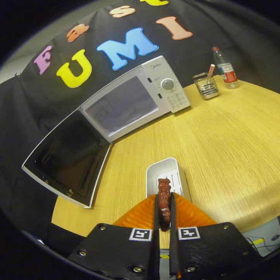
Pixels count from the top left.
In camera coordinates, the wooden table at (231, 144) has a depth of 8 in.
The red label at (226, 70) has a depth from the camera of 13 in.
From the viewpoint of this photo, the white microwave at (135, 97) is 18 in away.
Seen from the camera, of the surface at (263, 192) and the round knob at (167, 84) the further one is the round knob at (167, 84).
